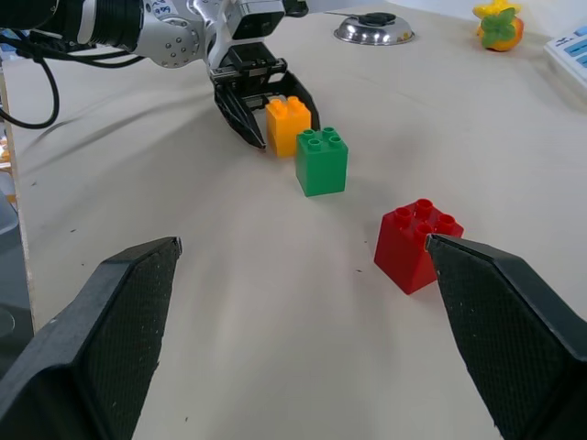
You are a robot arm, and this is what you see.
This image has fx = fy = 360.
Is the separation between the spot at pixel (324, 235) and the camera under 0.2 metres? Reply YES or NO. NO
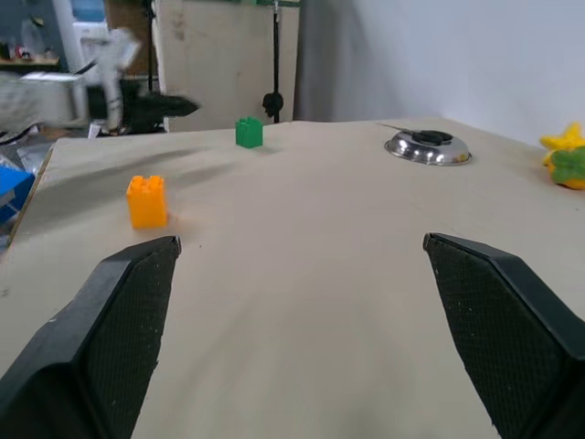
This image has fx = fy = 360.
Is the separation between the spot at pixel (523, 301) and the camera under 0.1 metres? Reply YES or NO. YES
